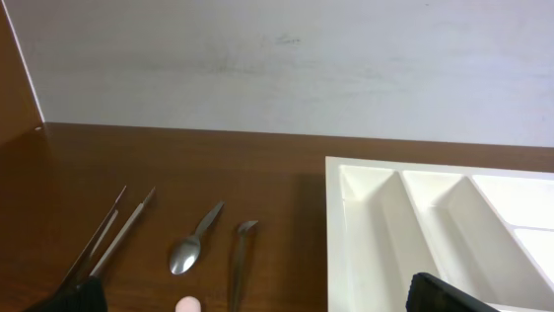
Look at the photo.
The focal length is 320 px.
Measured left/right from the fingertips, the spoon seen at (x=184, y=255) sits 0.078 m to the left.
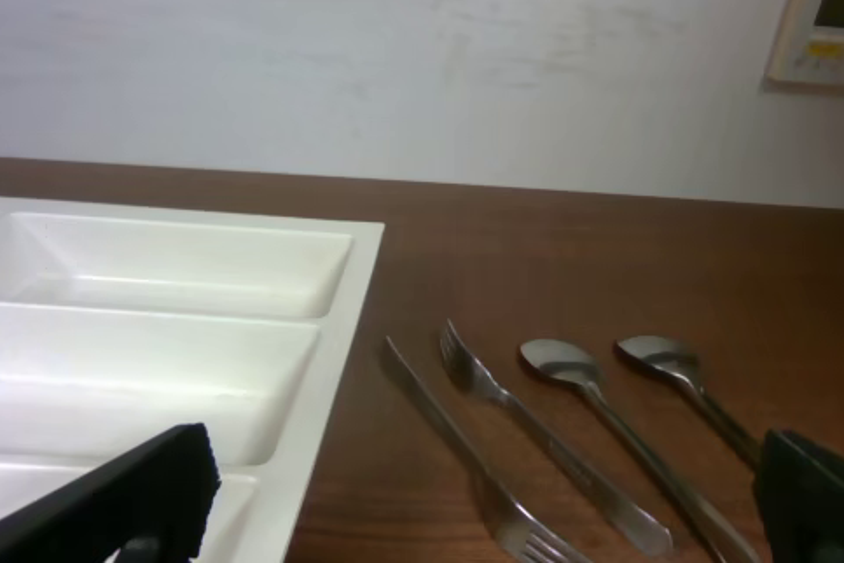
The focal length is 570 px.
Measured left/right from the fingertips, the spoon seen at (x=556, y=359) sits 0.050 m to the right.
